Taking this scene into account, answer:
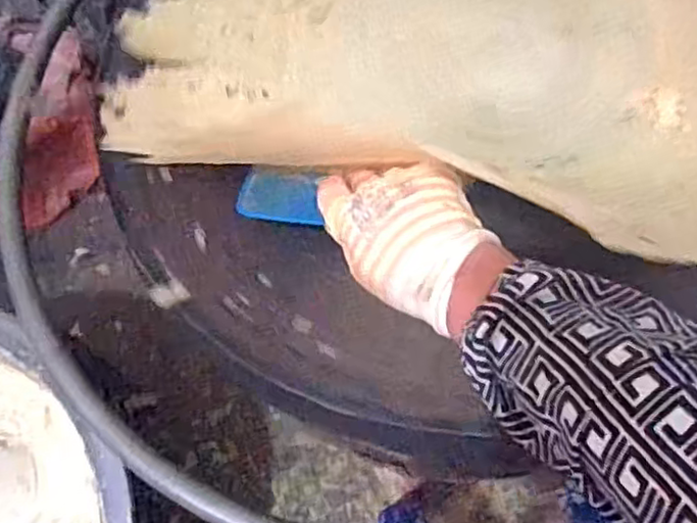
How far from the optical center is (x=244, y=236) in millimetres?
505

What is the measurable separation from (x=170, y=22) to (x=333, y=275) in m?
0.287

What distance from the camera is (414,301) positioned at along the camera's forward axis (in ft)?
1.286

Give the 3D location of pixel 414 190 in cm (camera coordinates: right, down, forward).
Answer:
(4.1, -4.3, 40.2)

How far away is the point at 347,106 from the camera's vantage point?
0.551 metres

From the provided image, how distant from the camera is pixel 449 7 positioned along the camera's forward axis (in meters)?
0.595

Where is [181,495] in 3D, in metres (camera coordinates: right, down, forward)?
(-0.107, 0.153, 0.467)

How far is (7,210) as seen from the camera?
56.5cm

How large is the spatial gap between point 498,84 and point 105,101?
1.051 feet

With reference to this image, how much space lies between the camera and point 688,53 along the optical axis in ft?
1.768

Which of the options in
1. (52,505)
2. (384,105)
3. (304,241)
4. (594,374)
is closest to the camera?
(594,374)

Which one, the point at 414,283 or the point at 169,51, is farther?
the point at 169,51

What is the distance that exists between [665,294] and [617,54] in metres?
0.229

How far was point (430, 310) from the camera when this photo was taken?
38.7 centimetres

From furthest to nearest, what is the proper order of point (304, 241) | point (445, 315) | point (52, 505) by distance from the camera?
point (52, 505) → point (304, 241) → point (445, 315)

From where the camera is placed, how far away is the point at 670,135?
1.666 ft

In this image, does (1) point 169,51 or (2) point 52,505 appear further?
(2) point 52,505

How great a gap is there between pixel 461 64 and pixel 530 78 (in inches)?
2.37

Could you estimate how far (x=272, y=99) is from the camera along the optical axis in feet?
1.824

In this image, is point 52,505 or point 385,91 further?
point 52,505

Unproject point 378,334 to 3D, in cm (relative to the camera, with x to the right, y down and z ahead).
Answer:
(2.2, 4.9, 45.9)

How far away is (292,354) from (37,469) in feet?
1.278

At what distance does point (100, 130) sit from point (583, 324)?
406 mm
